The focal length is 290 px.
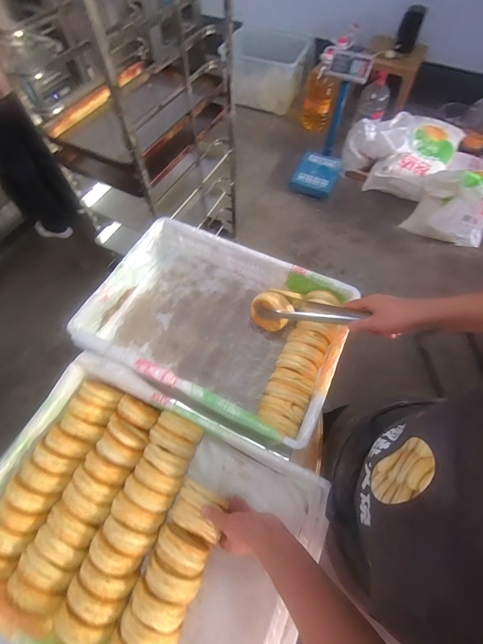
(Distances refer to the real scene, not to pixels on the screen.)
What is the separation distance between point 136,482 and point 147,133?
1.289 meters

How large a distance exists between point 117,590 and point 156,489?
0.157m

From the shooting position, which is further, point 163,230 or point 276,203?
point 276,203

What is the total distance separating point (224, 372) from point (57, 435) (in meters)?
0.380

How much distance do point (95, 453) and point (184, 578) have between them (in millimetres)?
274

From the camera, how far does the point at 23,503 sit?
544 millimetres

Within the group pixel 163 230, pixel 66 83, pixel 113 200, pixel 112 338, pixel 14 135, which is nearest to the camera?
pixel 112 338

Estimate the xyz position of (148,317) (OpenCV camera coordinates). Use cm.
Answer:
(-26.3, -1.2, 83.6)

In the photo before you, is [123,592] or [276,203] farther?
[276,203]

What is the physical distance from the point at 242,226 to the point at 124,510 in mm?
1718

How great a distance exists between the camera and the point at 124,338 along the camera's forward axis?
31.63 inches

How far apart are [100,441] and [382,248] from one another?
6.583 ft

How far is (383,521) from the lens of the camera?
289mm

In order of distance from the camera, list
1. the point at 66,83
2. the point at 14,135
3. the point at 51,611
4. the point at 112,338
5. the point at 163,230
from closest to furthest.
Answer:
the point at 51,611
the point at 112,338
the point at 163,230
the point at 14,135
the point at 66,83

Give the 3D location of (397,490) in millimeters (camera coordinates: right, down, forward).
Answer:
(161, 174, 304)

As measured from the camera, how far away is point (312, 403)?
0.599 metres

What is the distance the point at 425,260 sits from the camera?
1909 millimetres

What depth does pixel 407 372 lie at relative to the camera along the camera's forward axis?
153.5 centimetres

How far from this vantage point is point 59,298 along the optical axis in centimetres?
182.2

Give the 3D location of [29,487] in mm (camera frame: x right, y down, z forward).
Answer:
(-397, 310, 551)

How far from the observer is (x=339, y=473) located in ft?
1.572

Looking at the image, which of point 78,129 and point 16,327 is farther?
point 16,327

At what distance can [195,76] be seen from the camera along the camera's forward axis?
1.138 metres
